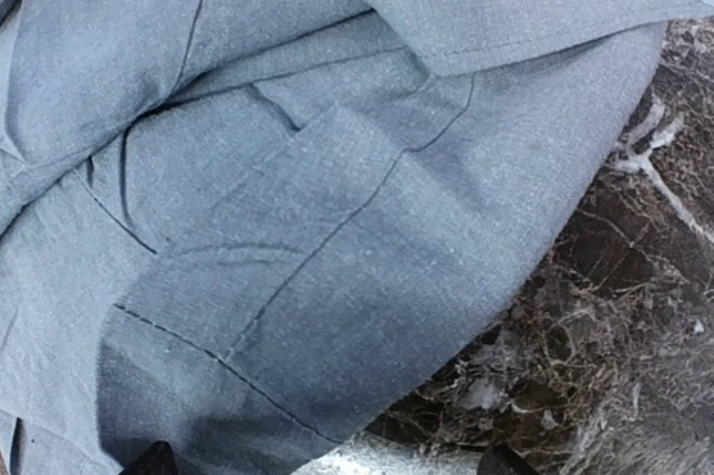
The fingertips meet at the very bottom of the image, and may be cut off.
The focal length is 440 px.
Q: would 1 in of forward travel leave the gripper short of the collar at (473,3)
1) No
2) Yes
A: 2
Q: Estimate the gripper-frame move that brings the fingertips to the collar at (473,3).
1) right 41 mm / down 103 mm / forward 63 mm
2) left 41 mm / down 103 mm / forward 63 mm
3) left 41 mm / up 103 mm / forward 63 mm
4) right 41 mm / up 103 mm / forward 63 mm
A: 4
